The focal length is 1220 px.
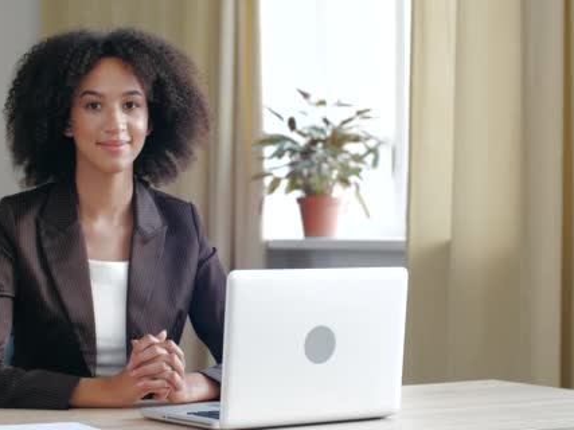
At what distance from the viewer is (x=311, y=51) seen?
166 inches

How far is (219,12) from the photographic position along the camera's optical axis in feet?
13.5

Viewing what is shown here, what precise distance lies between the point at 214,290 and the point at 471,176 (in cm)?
99

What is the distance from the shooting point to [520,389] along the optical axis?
2185 mm

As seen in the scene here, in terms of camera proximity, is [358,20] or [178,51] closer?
[178,51]

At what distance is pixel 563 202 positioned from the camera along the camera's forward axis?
2933mm

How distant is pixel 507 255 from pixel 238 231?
4.06 feet

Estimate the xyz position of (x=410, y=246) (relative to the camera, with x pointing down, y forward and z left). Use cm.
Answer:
(9, 331, -34)

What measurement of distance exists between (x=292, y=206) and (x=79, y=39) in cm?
204

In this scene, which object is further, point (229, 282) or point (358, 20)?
point (358, 20)

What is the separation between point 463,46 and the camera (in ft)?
10.2

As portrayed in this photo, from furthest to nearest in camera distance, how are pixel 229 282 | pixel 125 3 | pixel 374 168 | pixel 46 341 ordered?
pixel 125 3, pixel 374 168, pixel 46 341, pixel 229 282

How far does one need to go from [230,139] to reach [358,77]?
48cm

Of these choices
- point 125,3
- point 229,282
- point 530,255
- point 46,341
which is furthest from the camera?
point 125,3

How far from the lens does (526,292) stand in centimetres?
291

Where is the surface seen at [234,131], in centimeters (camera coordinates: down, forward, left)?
(-28, 409, 18)

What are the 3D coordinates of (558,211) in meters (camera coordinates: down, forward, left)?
(-0.01, 2.86, -0.63)

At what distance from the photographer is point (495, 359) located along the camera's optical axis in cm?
307

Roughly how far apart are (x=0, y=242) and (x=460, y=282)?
1359 millimetres

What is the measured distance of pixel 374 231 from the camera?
4034 mm

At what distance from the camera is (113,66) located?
2.26 m

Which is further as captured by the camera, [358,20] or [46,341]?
[358,20]

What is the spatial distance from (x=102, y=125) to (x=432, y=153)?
1.31m
